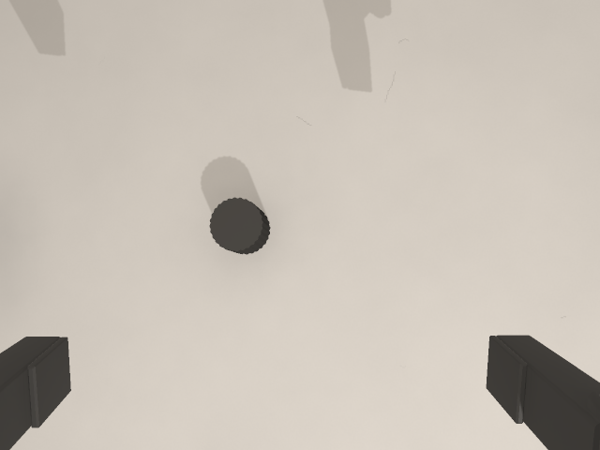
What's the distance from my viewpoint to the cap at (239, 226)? 229 mm.
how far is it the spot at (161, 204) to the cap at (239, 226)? Approximately 50 mm.
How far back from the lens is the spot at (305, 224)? The spot at (305, 224) sits about 247 mm away.
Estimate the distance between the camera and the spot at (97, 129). 264 mm or so.
